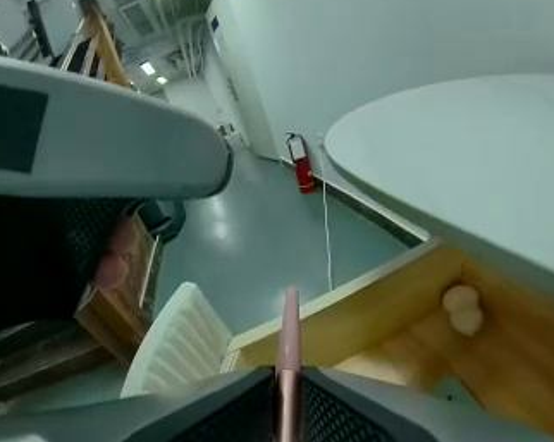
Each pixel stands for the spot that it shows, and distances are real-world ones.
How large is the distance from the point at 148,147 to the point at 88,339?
1.525 meters

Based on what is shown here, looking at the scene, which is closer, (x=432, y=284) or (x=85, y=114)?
(x=85, y=114)

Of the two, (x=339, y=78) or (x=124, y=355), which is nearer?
(x=124, y=355)

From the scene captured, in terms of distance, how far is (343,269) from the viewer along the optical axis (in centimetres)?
121.6

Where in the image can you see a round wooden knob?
(461,317)

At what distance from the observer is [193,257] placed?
187.0 centimetres

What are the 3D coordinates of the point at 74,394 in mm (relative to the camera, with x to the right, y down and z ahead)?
(-1094, 892, 1024)

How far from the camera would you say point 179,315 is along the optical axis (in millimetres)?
197

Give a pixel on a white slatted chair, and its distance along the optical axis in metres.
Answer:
(178,334), 0.189 metres

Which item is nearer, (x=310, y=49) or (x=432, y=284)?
(x=432, y=284)

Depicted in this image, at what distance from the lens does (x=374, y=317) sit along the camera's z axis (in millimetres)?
254

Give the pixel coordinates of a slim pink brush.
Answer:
[288,413]

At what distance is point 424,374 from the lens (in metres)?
0.224

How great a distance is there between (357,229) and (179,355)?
1361mm

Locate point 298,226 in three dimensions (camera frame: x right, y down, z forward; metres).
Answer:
(0.141, 0.033, 1.721)

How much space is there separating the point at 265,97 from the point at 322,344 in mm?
2452

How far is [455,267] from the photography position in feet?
0.862

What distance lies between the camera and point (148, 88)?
4.329 m

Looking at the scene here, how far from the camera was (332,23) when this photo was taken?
959 millimetres

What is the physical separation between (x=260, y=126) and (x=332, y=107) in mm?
1772
